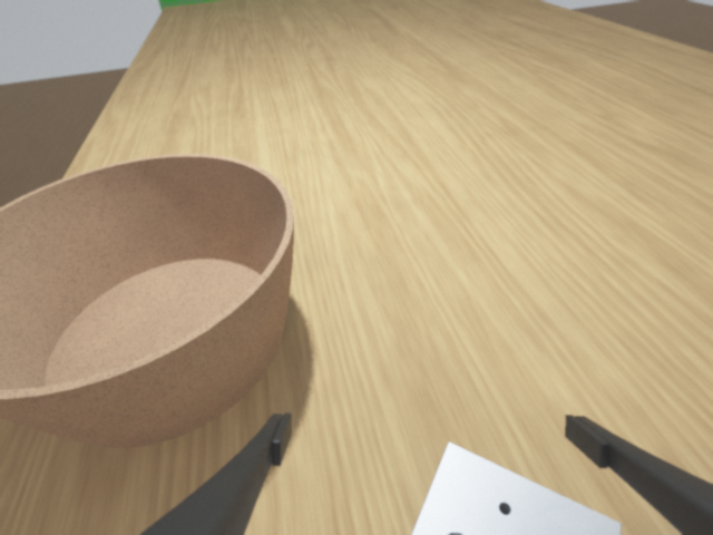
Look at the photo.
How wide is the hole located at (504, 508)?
Approx. 0.5 centimetres.
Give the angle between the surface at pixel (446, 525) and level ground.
Approx. 0 degrees.
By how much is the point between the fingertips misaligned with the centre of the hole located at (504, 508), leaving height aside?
Approx. 3.8 centimetres.
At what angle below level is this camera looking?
Approx. 42 degrees.
